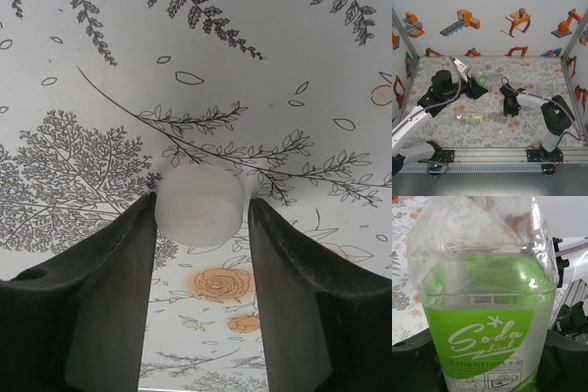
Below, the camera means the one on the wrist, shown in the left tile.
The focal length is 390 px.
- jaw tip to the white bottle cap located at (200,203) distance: 0.6 in.
